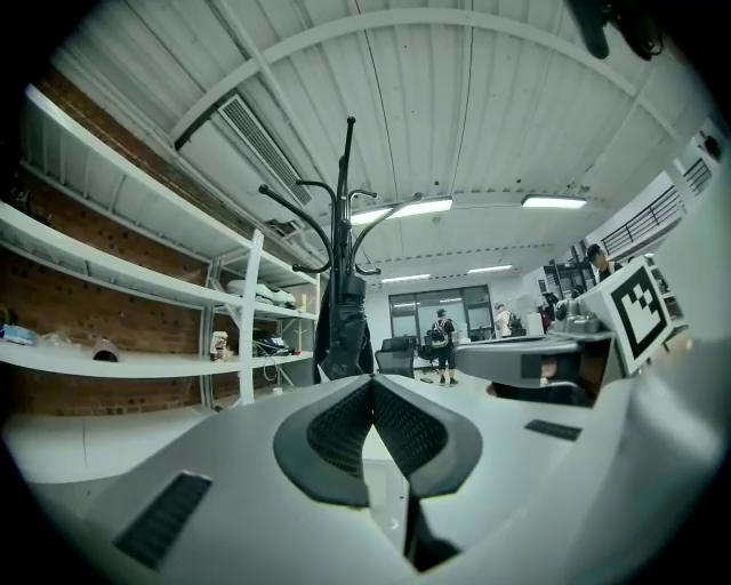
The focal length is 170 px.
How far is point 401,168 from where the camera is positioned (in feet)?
5.360

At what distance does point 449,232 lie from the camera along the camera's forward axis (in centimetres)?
287.1

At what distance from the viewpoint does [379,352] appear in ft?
7.257

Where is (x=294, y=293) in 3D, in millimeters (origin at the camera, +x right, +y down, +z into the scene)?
(-962, 28, 2135)

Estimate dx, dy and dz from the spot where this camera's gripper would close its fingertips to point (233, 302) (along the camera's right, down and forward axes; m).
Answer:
(-0.872, 0.019, 0.833)

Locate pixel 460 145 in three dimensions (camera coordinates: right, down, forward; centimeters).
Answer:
(92.2, -145.2, 129.5)

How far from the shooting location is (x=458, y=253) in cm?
365.5

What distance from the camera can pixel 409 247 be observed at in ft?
11.137

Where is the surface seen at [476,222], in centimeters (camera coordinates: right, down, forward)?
(183.0, -116.2, 252.5)

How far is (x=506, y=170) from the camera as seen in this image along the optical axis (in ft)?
4.841

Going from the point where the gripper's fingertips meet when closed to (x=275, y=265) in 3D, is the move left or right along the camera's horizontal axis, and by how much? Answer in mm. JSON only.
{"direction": "left", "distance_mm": 857}

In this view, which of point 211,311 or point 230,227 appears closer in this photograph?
point 211,311

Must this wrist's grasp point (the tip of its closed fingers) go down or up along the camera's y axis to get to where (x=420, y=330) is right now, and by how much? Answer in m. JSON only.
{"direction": "down", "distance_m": 1.155}

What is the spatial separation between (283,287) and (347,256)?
82.87 inches

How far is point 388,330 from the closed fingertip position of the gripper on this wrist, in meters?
5.159

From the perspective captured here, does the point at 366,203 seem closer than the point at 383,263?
Yes

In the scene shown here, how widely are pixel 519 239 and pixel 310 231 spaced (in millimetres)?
4118

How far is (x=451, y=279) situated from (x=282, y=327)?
190.83 inches

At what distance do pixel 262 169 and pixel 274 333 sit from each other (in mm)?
1881

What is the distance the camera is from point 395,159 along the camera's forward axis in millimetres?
1524

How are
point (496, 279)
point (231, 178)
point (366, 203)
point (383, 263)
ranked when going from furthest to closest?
point (496, 279), point (383, 263), point (366, 203), point (231, 178)

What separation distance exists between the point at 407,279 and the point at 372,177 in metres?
3.261

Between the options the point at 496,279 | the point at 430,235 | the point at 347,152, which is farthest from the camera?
the point at 496,279

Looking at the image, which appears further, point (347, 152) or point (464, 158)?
point (464, 158)

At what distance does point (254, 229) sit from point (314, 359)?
2229mm

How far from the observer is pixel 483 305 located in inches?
193.60

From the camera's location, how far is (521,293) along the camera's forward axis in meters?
4.381
